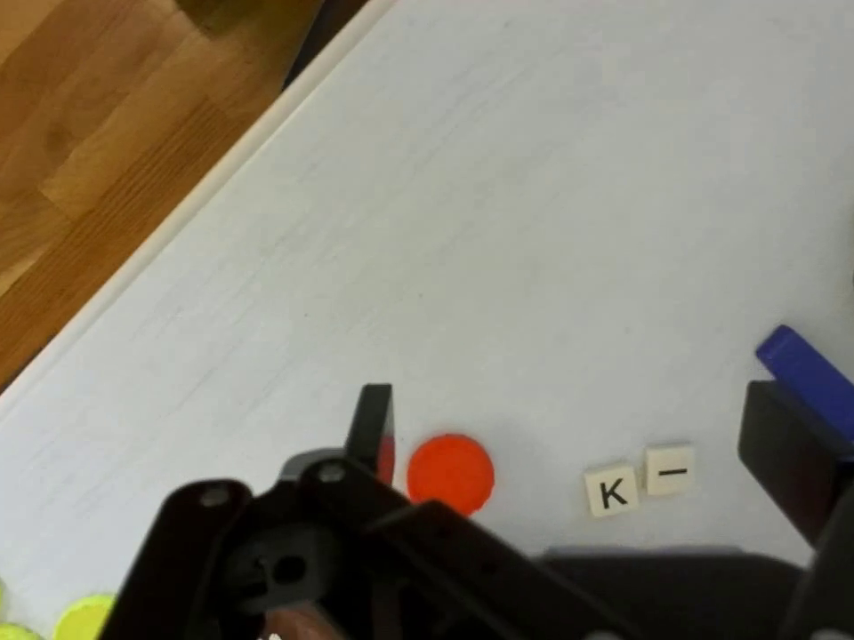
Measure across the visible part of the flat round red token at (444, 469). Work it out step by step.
Real span ≈ 3.3 cm
Endpoints: (408, 460), (494, 482)
Apparent span = √((494 - 408)² + (482 - 460)²) = 89 px
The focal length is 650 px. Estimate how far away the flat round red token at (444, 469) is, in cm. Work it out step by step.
Distance = focal length · real span / apparent span = 650 · 3.3 / 89 = 24.1 cm
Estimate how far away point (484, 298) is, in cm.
22.5
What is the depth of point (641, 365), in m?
0.237
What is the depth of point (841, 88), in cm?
21.9
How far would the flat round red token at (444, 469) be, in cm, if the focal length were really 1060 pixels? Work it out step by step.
Distance = focal length · real span / apparent span = 1060 · 3.3 / 89 = 39.3 cm
